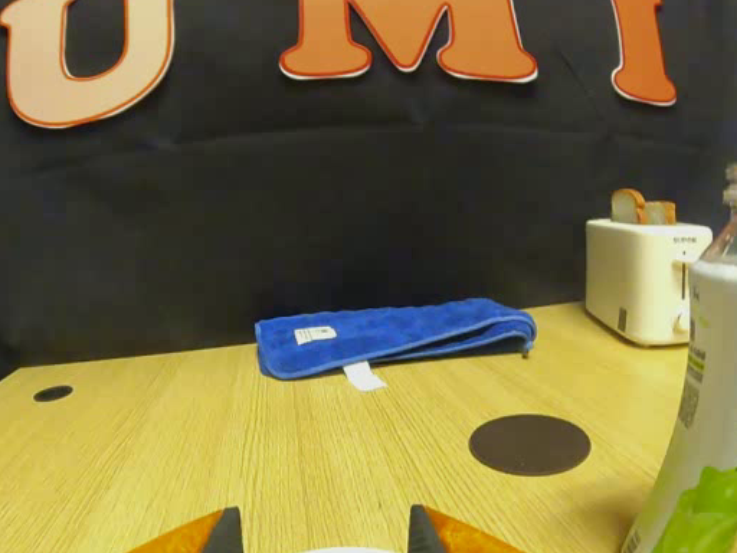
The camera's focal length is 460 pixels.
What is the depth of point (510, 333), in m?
0.509
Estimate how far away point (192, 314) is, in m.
0.644
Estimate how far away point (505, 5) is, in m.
0.459
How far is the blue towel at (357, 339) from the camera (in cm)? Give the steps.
True span ≈ 34.7 cm
Edge pixels: (258, 351), (532, 319)
Span in pixels = √((532 - 258)² + (351 - 319)²) = 276 px
Depth = focal length · true span / span in pixels = 460 · 34.7 / 276 = 57.8 cm
